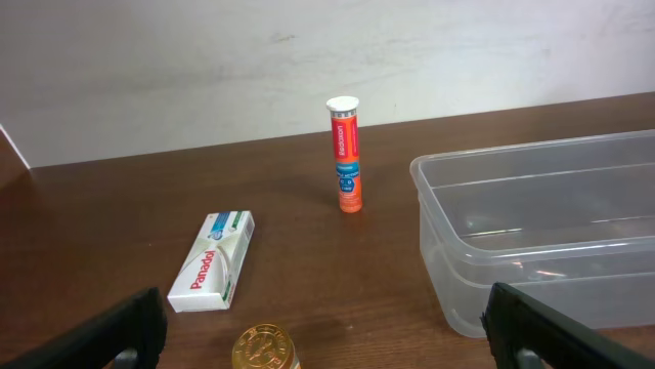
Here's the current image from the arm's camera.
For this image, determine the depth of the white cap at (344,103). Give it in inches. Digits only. 13.5
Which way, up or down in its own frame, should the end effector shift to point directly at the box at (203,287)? down
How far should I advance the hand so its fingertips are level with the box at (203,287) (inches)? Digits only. 6.1
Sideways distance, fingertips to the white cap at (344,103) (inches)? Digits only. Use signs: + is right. 0.6
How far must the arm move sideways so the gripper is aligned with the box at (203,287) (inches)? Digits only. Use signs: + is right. -4.4
